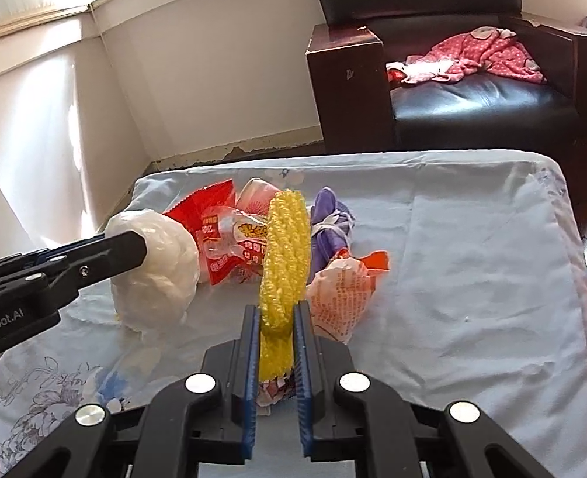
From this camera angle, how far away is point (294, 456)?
180 millimetres

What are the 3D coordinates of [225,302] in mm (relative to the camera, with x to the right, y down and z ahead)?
(-56, 53, 294)

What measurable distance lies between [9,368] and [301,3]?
4.891 feet

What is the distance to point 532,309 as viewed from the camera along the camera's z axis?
0.210 metres

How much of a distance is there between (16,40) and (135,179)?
3.089 ft

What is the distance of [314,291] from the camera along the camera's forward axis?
0.220m

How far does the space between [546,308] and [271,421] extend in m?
0.201

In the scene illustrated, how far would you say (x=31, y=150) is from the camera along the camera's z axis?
98.6 cm

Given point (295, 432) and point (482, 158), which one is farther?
point (482, 158)

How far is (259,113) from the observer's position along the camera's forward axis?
1596mm

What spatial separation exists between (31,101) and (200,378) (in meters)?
1.373

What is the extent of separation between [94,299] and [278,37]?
1.363 metres

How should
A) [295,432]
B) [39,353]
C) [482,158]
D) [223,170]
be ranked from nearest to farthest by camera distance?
[295,432] < [39,353] < [482,158] < [223,170]

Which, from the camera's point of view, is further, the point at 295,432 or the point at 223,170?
the point at 223,170

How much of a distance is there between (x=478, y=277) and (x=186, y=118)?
1649 mm

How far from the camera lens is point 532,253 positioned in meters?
0.244

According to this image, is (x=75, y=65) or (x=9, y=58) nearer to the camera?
(x=9, y=58)

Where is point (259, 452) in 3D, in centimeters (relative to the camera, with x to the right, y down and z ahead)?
(-1.8, 12.6, 18.6)

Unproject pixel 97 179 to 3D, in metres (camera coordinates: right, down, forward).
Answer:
(-0.836, -0.246, 1.361)

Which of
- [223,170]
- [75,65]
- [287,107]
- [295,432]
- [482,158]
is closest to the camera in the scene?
[295,432]

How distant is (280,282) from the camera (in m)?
0.129

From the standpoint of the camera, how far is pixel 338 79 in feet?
2.536

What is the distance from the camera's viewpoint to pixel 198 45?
4.516 feet
